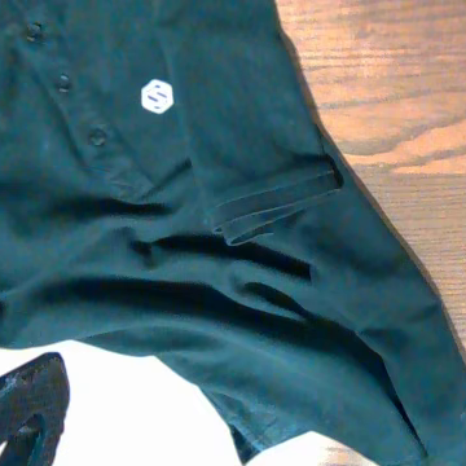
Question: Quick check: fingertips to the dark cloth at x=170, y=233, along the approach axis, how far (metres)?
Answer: 0.237 m

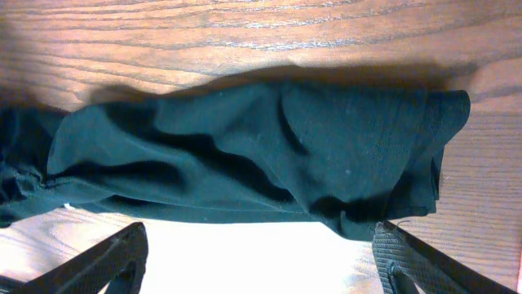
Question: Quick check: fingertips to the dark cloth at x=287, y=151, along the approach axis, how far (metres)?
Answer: 0.109 m

